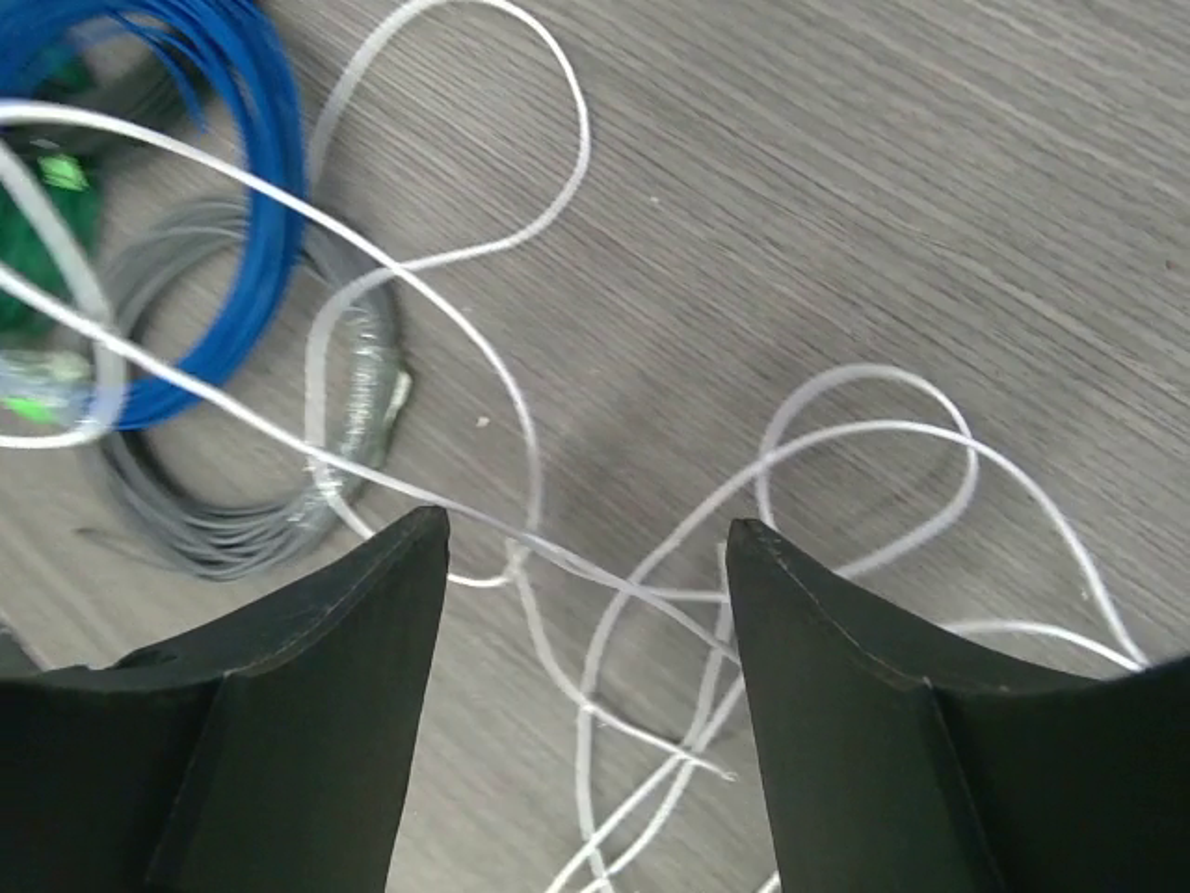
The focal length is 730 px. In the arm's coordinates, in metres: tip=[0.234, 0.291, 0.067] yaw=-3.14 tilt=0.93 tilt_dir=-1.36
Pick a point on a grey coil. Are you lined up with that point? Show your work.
Grey coil: pixel (209, 540)
Going straight down, the gripper lands at: (638, 516)
Error right in the picture ≈ -0.135 m
Error up in the picture ≈ -0.011 m
Picture right, in the arm's axes = (cos(yaw), sin(yaw)) = (cos(-3.14), sin(-3.14)) = (-1.000, -0.002)
Picture up, in the arm's axes = (-sin(yaw), cos(yaw)) = (0.002, -1.000)
Move = error right × picture right + error up × picture up = -0.135 × (-1.000, -0.002) + (-0.011) × (0.002, -1.000) = (0.135, 0.011) m
Target = tip + move = (0.234, 0.291) + (0.135, 0.011) = (0.369, 0.302) m
Length of the move = √(0.135² + 0.011²) = 0.135 m
Lined up (within 0.02 m)? 0.135 ≥ 0.02, so no
